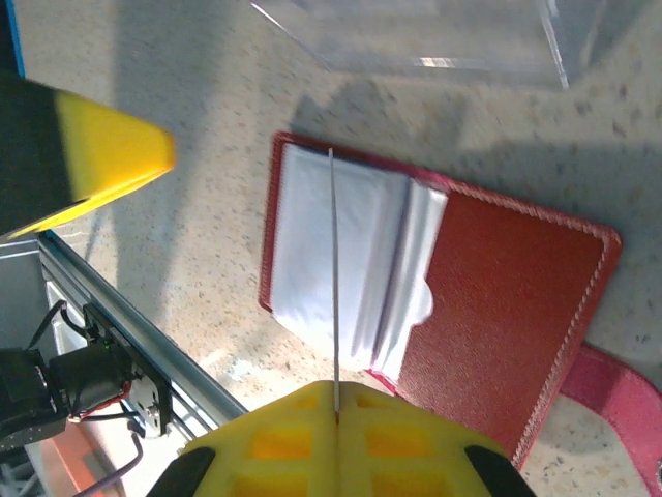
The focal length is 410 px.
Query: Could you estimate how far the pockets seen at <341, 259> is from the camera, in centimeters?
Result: That's 18.6 centimeters.
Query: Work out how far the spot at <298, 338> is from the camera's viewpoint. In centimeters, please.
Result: Somewhere near 23.9 centimeters.
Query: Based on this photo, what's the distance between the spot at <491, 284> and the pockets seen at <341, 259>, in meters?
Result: I'd say 0.068 meters.
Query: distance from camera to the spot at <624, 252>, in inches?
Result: The camera is 4.8 inches from the spot at <624, 252>.
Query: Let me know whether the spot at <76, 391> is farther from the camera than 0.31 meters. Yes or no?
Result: Yes
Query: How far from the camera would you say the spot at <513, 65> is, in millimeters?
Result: Roughly 131 millimeters from the viewpoint.
